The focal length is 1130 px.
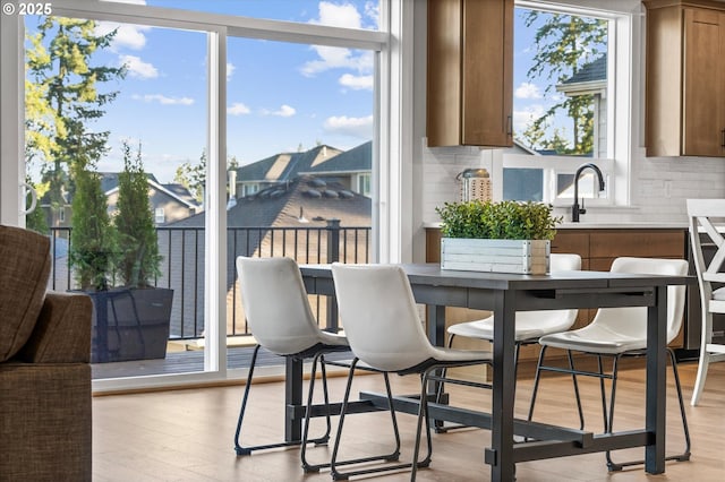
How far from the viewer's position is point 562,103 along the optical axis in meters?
7.98

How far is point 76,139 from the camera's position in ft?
19.9

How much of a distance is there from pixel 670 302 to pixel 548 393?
153cm

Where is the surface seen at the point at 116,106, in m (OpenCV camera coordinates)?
(-1.36, -0.74, 6.21)

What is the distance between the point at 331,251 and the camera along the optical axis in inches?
278

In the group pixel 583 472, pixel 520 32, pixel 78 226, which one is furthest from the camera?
pixel 520 32

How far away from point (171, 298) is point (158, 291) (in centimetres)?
10

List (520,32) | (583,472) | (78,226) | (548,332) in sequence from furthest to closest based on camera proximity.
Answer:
(520,32) → (78,226) → (548,332) → (583,472)

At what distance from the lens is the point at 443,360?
3879 millimetres

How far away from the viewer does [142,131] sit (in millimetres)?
6289

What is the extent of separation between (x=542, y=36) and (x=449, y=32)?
1080 mm

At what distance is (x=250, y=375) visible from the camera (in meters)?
4.61

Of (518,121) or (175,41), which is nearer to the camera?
(175,41)

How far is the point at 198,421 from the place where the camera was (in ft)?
17.2

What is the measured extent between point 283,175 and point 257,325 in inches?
95.3

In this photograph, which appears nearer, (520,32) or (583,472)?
(583,472)

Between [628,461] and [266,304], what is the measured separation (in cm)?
154

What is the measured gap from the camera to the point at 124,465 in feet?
13.9

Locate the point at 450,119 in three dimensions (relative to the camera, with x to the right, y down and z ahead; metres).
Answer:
(0.54, -0.75, 6.98)

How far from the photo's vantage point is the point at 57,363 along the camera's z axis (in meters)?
3.19

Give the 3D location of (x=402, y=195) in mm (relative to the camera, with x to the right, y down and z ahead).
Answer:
(253, -289, 7094)

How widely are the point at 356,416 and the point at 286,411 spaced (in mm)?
742

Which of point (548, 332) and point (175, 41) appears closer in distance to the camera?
point (548, 332)
